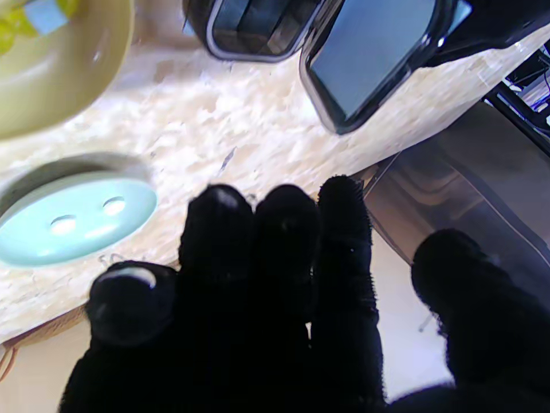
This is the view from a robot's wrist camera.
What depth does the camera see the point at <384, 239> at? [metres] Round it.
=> 0.60 metres.
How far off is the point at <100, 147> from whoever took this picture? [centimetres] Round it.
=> 18 centimetres.
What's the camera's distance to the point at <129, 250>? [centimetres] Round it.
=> 34 centimetres.
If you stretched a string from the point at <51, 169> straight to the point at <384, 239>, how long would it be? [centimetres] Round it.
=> 55 centimetres.
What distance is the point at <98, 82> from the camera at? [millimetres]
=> 120 millimetres.
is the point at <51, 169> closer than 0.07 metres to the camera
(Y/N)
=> N.
